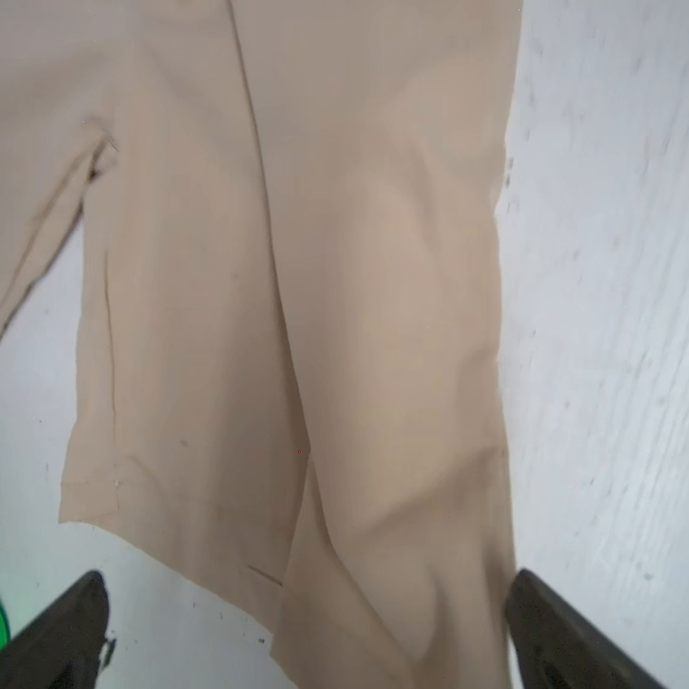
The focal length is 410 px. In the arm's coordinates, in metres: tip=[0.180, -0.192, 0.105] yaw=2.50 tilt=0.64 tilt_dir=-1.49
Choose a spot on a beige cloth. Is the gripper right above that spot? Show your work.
Beige cloth: pixel (272, 145)
Where the gripper would land: (397, 476)
Error right in the image ≈ -0.052 m
Error up in the image ≈ 0.141 m
Image right, in the arm's axes = (cos(yaw), sin(yaw)) = (cos(2.50), sin(2.50)) = (-0.801, 0.598)
Image up, in the arm's axes = (-sin(yaw), cos(yaw)) = (-0.598, -0.801)
Move = error right × image right + error up × image up = -0.052 × (-0.801, 0.598) + 0.141 × (-0.598, -0.801) = (-0.043, -0.144) m
Goal = tip + move = (0.180, -0.192) + (-0.043, -0.144) = (0.137, -0.336) m
Length of the move = √((-0.043)² + (-0.144)²) = 0.150 m
Lined up (within 0.02 m)? 0.150 ≥ 0.02, so no
